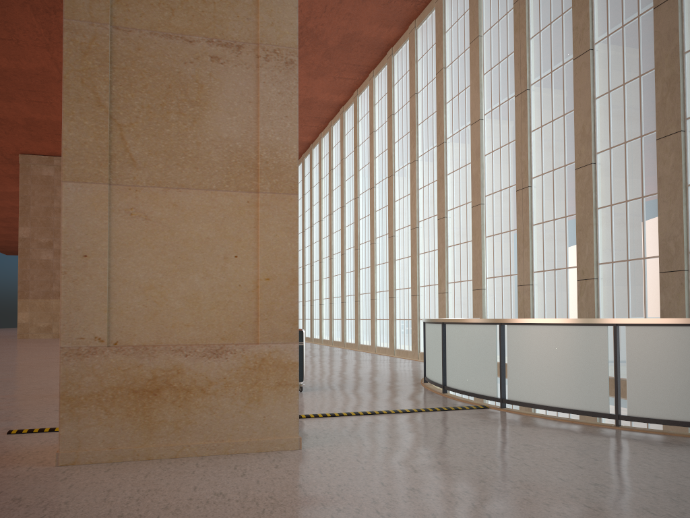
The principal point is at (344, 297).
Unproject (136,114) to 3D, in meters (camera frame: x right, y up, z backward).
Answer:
(-2.72, 2.38, -7.76)

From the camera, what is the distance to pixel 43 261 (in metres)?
56.4

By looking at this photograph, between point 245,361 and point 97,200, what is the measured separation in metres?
2.80

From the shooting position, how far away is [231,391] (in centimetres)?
796

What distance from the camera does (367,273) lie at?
1524 inches

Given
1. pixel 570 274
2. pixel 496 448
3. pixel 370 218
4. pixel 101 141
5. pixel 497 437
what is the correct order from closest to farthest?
pixel 101 141 → pixel 496 448 → pixel 497 437 → pixel 570 274 → pixel 370 218

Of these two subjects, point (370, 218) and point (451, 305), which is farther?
point (370, 218)

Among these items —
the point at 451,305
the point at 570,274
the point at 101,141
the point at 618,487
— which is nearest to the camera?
the point at 618,487

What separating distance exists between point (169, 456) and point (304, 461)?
1761 mm

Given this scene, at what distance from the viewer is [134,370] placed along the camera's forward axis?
7.63 metres

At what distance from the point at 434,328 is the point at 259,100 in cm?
818

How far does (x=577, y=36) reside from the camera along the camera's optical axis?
18773mm

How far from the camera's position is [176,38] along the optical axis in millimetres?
7947

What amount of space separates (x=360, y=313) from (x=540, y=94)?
71.1 feet

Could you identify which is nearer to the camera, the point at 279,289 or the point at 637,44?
the point at 279,289

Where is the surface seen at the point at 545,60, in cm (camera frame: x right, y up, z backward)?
(692, 820, -2058)

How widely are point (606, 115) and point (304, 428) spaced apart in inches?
545

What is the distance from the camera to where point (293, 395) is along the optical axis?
26.9 feet

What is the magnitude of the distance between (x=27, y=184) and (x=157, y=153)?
56.3 m

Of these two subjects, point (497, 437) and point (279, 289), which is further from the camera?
point (497, 437)

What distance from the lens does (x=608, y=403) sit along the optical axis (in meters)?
9.79

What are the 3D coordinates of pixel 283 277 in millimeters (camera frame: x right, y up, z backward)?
(-850, 283, -8217)

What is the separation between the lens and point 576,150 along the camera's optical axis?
18776mm
